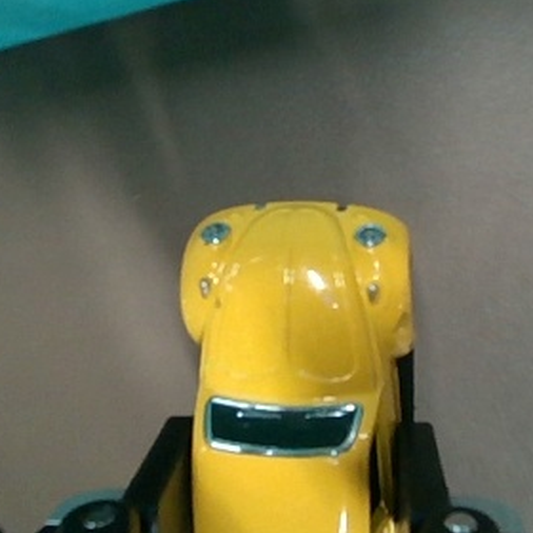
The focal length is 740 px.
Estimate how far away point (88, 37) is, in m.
0.205
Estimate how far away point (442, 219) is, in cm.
20.2
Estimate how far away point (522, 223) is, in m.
0.199
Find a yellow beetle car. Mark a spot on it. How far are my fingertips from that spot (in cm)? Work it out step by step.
Where the fingertips would meet: pixel (298, 488), depth ≈ 16.4 cm
Yellow beetle car: pixel (294, 286), depth ≈ 14.2 cm
Ahead = object depth - fingertip depth = 14.2 - 16.4 = -2.2 cm
Right of the fingertips ≈ 0.1 cm
Down from the fingertips ≈ -4.8 cm
Distance = sqrt(ahead^2 + right^2 + down^2) = sqrt((-2.2)^2 + 0.1^2 + (-4.8)^2) = 5.3 cm
